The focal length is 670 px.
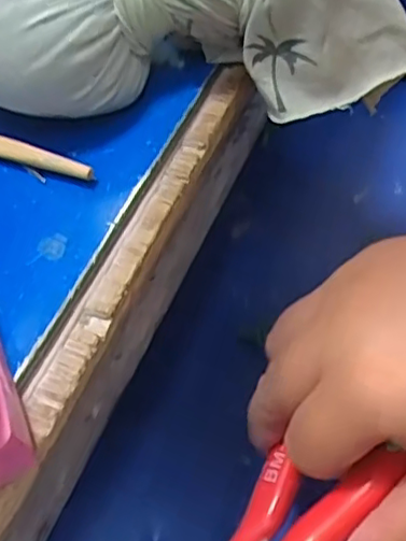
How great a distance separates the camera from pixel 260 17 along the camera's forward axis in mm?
187

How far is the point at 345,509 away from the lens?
0.216 m

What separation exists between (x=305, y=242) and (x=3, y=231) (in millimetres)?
186

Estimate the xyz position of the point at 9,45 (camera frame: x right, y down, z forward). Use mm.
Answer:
(-50, -58, 171)

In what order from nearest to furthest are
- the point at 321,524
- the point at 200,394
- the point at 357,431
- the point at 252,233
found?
the point at 357,431 → the point at 321,524 → the point at 200,394 → the point at 252,233

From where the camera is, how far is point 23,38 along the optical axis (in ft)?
0.558

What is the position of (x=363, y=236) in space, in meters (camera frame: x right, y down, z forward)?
(0.083, -0.018, 0.343)

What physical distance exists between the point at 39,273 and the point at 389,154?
0.239 m

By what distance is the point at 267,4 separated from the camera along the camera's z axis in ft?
0.599

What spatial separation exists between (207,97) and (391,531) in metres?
0.145

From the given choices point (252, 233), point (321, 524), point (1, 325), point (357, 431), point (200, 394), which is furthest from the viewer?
point (252, 233)

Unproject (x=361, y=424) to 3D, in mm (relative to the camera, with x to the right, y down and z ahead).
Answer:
(46, 44, 194)

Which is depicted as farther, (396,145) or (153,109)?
(396,145)

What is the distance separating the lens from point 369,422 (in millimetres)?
192

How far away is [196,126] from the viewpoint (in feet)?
0.664

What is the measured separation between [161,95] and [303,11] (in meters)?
0.050

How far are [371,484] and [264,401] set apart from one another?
43 mm

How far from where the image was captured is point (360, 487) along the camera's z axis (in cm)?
21.7

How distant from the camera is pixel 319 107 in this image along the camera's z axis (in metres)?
0.203

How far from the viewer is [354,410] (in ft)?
0.633

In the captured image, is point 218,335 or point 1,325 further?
point 218,335

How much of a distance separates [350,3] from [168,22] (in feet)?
0.177

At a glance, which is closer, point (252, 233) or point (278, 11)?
point (278, 11)
